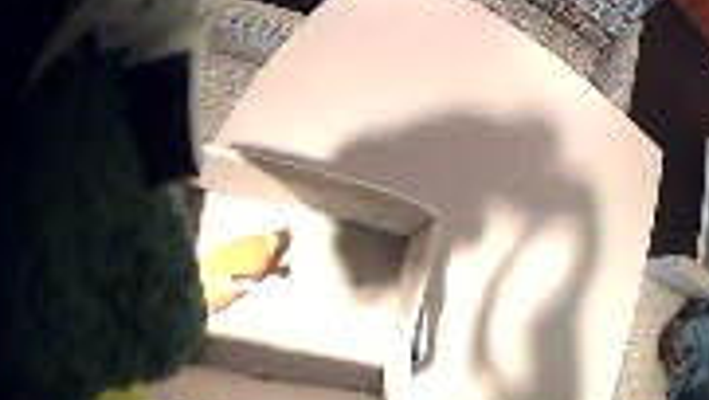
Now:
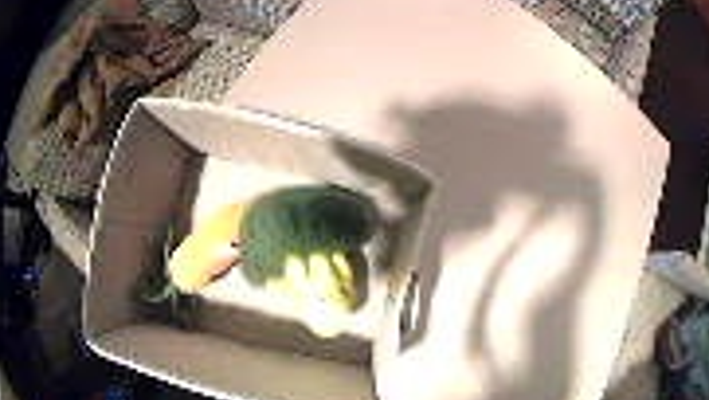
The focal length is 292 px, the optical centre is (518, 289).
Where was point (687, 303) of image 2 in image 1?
[689, 305]
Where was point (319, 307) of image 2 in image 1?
[327, 338]
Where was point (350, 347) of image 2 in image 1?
[361, 374]
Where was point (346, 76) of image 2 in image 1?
[340, 103]
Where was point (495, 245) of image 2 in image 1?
[492, 261]
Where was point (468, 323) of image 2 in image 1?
[470, 341]
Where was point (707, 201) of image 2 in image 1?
[702, 202]
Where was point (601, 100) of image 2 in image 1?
[591, 108]
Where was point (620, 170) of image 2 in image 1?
[614, 178]
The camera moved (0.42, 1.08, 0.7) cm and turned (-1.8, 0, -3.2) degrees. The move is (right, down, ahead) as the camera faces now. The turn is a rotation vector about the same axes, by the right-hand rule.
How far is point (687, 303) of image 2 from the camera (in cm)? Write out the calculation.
In image 1: (689, 305)
Lens distortion: too large to triangulate
Depth: about 131.2 cm
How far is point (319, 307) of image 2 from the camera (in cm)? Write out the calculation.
In image 1: (327, 338)
Lens distortion: too large to triangulate
Depth: about 26.5 cm
